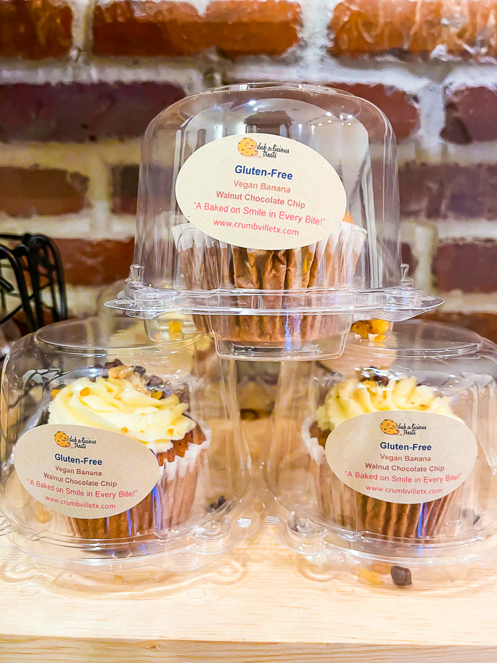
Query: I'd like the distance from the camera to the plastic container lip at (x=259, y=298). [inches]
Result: 9.1 in
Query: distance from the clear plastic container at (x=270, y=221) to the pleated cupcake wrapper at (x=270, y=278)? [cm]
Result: 2.0 cm
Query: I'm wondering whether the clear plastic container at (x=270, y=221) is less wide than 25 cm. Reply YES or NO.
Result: YES
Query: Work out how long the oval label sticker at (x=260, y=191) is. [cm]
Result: 6.0 cm
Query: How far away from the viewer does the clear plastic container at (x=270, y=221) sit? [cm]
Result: 22.7 cm
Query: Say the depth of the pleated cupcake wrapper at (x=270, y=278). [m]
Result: 0.230 m
